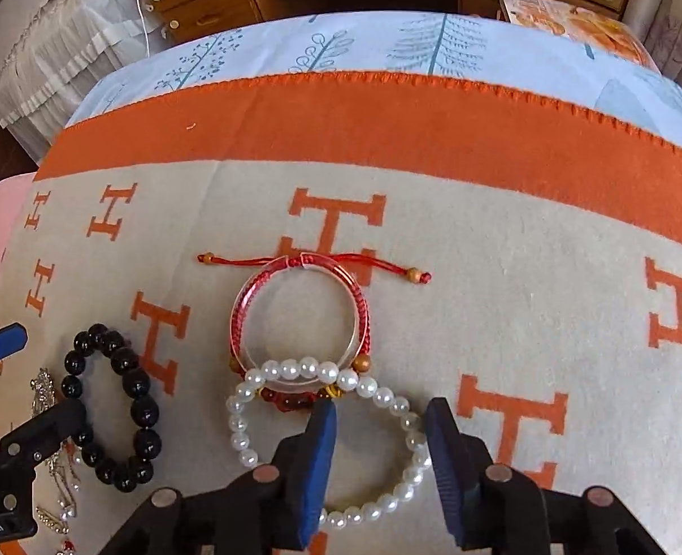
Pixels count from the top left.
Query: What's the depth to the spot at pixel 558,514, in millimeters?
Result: 51 millimeters.
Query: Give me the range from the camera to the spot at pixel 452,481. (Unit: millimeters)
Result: 68 millimeters.
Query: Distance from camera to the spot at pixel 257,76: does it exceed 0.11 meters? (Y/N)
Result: Y.
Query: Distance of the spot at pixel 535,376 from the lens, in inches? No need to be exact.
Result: 5 inches.
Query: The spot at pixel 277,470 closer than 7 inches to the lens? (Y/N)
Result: Y.
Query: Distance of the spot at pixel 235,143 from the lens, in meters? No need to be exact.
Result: 0.19 meters.
